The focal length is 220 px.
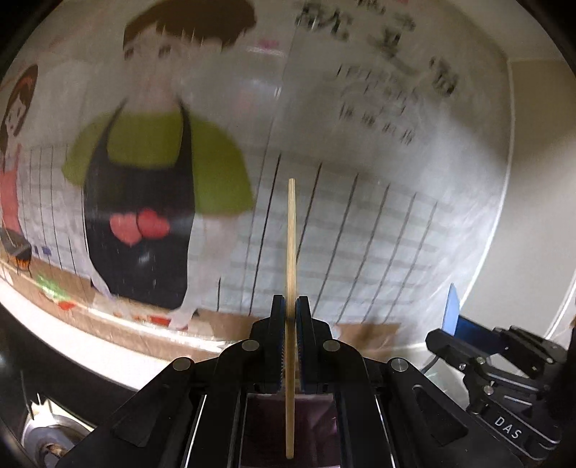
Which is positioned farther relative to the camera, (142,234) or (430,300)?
(430,300)

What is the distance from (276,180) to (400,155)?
14.1cm

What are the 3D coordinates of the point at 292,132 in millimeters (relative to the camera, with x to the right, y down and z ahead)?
(3, -106, 193)

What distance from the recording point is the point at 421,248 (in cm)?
26.1

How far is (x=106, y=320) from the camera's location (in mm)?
245

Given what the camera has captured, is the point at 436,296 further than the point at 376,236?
Yes

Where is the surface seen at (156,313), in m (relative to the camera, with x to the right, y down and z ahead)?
(-0.181, 0.096, 0.255)

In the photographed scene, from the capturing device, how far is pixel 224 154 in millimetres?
194

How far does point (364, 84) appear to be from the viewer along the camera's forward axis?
17.7 centimetres

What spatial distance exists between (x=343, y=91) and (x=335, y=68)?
0.028 meters

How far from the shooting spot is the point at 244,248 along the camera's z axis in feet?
0.767

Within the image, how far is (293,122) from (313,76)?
56 mm

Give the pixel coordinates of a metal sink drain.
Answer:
(47, 443)

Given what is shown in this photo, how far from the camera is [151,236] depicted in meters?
0.216

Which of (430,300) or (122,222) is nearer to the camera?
(122,222)

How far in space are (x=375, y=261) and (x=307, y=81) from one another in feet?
0.715

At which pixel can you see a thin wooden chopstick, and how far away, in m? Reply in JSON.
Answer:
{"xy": [291, 252], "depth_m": 0.145}

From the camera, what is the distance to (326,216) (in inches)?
9.05

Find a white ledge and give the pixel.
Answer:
(108, 356)

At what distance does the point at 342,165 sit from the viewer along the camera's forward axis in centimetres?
21.0
